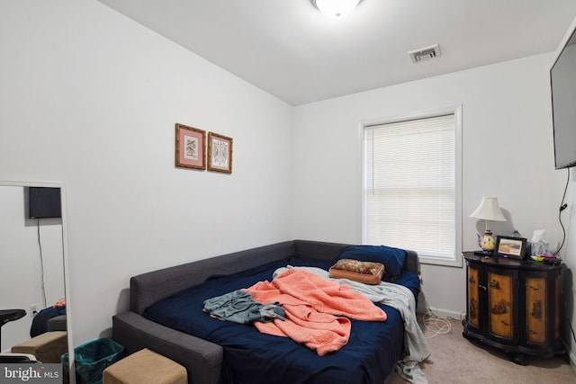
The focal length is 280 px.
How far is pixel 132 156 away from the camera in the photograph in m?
2.17

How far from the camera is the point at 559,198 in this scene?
8.09 feet

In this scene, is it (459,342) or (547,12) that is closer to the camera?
(547,12)

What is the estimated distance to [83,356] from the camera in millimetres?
1801

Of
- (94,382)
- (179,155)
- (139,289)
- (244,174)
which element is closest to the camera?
(94,382)

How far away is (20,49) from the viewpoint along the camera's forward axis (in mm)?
1611

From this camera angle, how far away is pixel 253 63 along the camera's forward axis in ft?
9.33

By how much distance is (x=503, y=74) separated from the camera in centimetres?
277

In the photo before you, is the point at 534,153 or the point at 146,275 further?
the point at 534,153

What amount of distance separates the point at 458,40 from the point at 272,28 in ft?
5.32

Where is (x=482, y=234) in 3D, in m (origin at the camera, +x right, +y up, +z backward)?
(2.01, -0.44, -2.85)

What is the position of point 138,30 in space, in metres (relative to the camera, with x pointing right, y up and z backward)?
(-1.19, 1.28, -2.19)

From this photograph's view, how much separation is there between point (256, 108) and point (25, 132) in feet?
7.40

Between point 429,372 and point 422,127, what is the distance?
8.22 feet

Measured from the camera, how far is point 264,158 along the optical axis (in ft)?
11.7

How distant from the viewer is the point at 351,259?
9.80ft

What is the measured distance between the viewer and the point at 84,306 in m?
1.87

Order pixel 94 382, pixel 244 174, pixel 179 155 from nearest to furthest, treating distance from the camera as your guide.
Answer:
1. pixel 94 382
2. pixel 179 155
3. pixel 244 174

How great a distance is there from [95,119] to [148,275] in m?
1.20

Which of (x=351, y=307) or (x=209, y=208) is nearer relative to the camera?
(x=351, y=307)

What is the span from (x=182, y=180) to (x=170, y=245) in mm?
597

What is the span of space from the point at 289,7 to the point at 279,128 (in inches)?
76.0

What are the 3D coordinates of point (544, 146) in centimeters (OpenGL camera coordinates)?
(242, 43, -261)
